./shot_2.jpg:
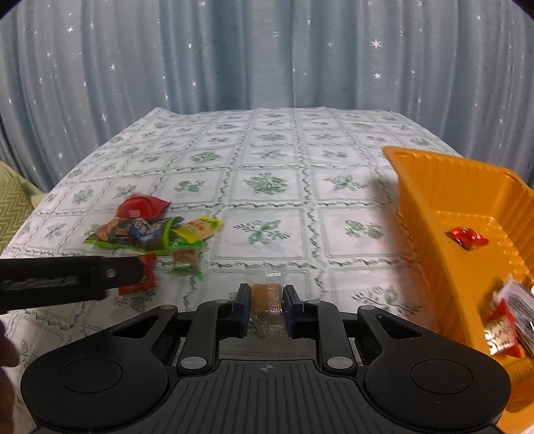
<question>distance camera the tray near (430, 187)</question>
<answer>23.3 centimeters, roughly.</answer>
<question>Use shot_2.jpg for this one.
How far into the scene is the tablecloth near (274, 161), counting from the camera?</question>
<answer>I'd say 35.0 centimeters.</answer>
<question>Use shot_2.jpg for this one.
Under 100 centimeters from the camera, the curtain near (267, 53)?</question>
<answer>Yes.</answer>
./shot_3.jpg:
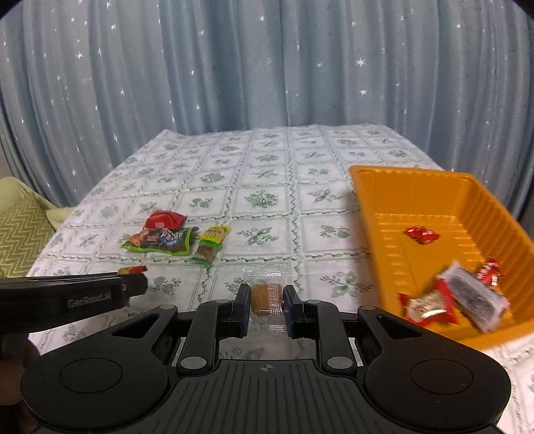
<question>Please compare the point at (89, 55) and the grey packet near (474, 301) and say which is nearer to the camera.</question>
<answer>That's the grey packet near (474, 301).</answer>
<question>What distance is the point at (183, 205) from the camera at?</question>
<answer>Roughly 40.1 centimeters from the viewpoint.</answer>
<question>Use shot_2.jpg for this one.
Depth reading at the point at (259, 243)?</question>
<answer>It's 22.5 centimeters away.</answer>
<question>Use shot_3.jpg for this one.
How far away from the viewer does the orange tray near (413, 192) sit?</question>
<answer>Depth: 30.9 centimeters.</answer>
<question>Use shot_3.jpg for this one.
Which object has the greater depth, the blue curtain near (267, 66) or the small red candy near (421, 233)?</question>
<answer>Probably the blue curtain.</answer>
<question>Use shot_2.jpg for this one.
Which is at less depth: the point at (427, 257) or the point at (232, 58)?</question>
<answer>The closer one is the point at (427, 257).</answer>
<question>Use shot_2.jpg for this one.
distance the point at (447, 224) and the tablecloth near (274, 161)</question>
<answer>It comes to 24.7 centimeters.</answer>
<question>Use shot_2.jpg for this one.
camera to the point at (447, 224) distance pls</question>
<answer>Roughly 22.5 centimeters from the viewpoint.</answer>
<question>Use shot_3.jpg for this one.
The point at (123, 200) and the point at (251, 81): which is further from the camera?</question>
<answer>The point at (251, 81) is further.</answer>
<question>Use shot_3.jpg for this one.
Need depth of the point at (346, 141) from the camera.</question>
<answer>Approximately 58.0 centimeters.</answer>
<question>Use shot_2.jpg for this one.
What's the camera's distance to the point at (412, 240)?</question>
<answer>About 21.0 centimeters from the camera.</answer>
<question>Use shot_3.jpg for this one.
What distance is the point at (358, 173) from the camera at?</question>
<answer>31.1 centimeters from the camera.</answer>
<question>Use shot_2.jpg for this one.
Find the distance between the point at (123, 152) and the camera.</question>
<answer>Around 45.0 centimeters.</answer>
